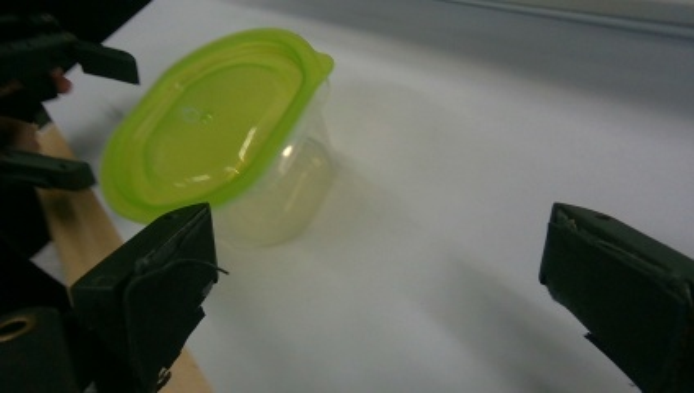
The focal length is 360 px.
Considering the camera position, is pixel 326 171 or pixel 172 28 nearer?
pixel 326 171

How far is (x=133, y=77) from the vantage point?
0.877 feet

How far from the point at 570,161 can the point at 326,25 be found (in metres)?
0.195

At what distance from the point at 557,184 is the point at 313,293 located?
0.113m

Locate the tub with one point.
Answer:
(229, 138)

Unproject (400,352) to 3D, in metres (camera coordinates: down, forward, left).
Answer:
(0.059, 0.134, -0.020)

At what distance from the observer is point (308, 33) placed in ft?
0.876

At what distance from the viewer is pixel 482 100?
7.05 inches

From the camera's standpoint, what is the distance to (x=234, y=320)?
0.550 ft

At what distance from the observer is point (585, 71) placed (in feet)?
0.547

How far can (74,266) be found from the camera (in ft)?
0.806

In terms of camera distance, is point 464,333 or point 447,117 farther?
point 447,117

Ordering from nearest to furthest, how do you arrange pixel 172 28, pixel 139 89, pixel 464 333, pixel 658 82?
1. pixel 464 333
2. pixel 658 82
3. pixel 139 89
4. pixel 172 28

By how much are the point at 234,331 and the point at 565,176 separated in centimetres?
16.0

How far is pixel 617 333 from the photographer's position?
0.230 ft

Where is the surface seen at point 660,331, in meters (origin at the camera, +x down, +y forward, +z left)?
(0.023, 0.061, -0.054)

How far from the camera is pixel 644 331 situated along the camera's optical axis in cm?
6.4
